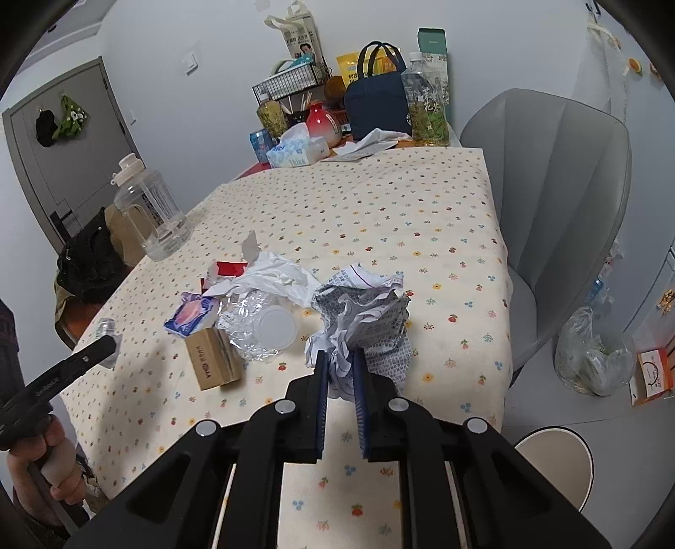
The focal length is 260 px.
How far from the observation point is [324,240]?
31.5cm

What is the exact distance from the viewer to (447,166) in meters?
0.40

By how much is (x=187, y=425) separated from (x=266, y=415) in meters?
0.17

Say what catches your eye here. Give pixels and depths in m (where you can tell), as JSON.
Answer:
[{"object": "small brown cardboard box", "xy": [212, 363], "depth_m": 0.177}, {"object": "white crumpled sheet", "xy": [274, 278], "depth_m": 0.240}, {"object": "crumpled printed paper", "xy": [363, 312], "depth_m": 0.122}, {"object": "torn red packet", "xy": [225, 270], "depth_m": 0.311}, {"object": "crushed clear plastic bottle", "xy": [261, 325]}]

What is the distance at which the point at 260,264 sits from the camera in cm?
25.9

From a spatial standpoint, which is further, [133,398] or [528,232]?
[528,232]

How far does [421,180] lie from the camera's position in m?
0.38

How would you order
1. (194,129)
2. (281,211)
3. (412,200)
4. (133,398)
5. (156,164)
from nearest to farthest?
(133,398) < (412,200) < (281,211) < (194,129) < (156,164)

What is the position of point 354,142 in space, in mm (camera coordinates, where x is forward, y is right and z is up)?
(640, 47, 411)

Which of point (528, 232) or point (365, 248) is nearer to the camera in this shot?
point (365, 248)

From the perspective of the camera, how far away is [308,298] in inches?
9.24

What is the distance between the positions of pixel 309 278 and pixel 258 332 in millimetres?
91

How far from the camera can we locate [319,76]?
0.69 meters

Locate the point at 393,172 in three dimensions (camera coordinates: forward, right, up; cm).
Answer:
(41.8, 9.9, 20.8)

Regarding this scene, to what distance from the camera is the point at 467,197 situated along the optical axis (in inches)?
12.36

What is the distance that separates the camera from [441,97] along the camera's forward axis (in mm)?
414

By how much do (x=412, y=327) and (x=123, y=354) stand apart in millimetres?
379

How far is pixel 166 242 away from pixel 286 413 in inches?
19.90
